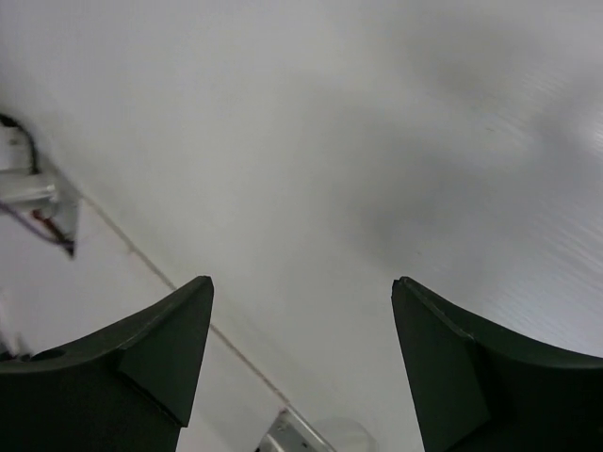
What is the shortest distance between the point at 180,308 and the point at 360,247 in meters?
0.213

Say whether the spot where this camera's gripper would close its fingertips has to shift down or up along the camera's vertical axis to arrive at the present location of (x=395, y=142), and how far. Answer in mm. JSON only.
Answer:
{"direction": "up", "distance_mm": 86}

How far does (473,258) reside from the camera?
0.260m

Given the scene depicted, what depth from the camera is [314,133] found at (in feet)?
0.998

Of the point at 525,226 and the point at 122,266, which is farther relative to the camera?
the point at 122,266

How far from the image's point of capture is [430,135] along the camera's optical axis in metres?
0.256

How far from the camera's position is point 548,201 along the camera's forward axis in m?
0.227

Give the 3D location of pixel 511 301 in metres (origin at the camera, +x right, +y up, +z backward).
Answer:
(0.140, -0.049, -0.253)

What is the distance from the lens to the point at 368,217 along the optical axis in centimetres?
29.6

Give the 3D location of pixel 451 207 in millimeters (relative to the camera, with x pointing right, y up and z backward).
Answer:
(101, 16, -260)

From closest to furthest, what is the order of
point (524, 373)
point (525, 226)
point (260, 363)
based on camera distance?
point (524, 373), point (525, 226), point (260, 363)

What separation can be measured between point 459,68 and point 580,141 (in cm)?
8.4

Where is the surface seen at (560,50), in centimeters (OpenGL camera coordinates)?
(14.2, 10.2, -20.7)

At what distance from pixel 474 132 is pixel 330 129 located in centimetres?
10.8

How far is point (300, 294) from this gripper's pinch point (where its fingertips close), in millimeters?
210

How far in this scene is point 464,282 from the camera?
26.7 centimetres

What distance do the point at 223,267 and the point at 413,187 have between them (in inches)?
8.94

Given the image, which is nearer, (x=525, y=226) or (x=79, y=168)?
(x=525, y=226)

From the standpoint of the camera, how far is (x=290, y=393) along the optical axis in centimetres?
39.8

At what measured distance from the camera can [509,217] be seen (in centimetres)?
24.2

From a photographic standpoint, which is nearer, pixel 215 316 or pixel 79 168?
pixel 215 316

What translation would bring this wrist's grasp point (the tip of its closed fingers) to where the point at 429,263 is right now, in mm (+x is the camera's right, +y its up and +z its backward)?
(94, -3, -130)

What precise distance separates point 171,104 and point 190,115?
0.105 ft

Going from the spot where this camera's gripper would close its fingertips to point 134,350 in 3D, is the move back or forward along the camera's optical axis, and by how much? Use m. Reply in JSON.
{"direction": "back", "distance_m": 0.067}

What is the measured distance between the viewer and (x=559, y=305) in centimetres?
23.8

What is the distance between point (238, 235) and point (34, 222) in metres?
0.480

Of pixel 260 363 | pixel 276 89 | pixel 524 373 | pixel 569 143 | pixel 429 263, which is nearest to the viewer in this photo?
pixel 524 373
